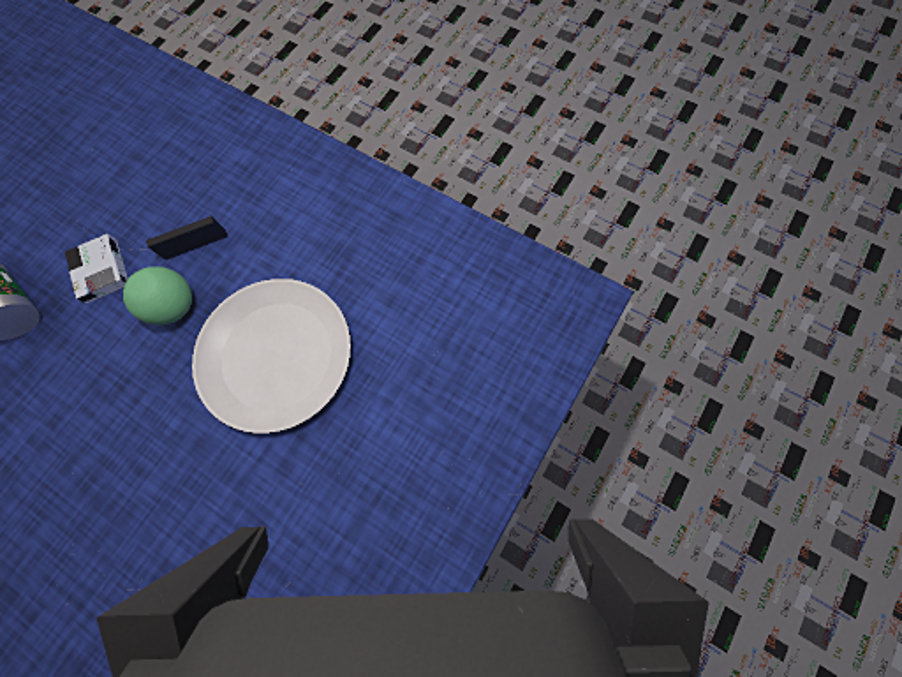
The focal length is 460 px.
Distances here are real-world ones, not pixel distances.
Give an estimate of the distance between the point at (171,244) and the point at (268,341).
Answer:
149 mm
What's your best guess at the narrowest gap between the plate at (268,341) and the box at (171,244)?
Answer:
76 mm
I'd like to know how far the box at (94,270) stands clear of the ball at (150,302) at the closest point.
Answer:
34 mm
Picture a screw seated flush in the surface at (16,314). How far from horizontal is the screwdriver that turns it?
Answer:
0°
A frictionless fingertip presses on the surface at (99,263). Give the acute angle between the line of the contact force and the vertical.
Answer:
0°
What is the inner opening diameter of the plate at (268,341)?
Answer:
150 mm
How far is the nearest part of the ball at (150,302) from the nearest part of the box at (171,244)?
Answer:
29 mm
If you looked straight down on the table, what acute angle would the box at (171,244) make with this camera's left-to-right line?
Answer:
23°
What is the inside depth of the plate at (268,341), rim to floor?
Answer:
12 mm
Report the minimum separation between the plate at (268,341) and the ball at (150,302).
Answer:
23 mm
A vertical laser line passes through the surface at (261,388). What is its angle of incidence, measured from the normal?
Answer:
0°
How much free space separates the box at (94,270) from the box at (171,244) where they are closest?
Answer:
43 mm
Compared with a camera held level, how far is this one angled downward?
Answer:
73°
